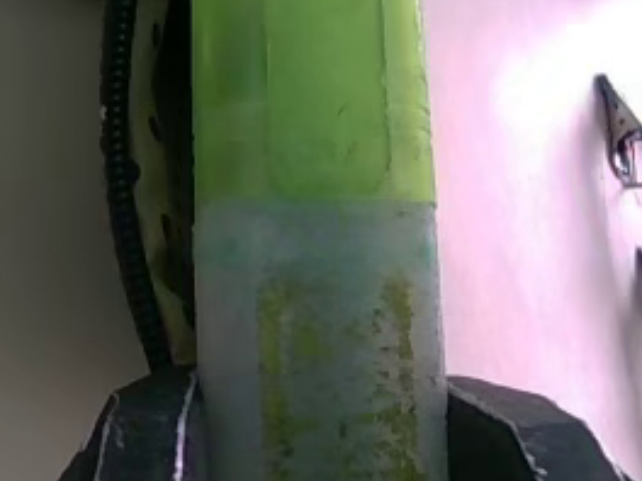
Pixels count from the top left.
Q1. Tell me which of the spot at pixel (579, 270) and the spot at pixel (390, 214) sits nearer to the lens. Answer in JSON.
A1. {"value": "spot at pixel (390, 214)"}

Q2. Tell me which of the spot at pixel (137, 93) and the spot at pixel (395, 295) sits nearer to the lens. Answer in JSON.
A2. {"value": "spot at pixel (395, 295)"}

Q3. please estimate depth for the spot at pixel (295, 304)
Measure in mm. Answer in JSON.
A3. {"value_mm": 88}

Q4. Give me the range from the camera to the light green highlighter at (314, 103). Measure in mm. Answer in JSON.
A4. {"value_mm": 94}

Q5. How far does the spot at pixel (307, 125) lie from the point of view of this shot, in mm? Answer in JSON.
A5. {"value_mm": 93}

Q6. Not the pixel distance, the real one: how far is the light green highlighter at (314, 103) from the spot at pixel (251, 112), in mm? Answer in JSON.
A6. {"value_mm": 6}

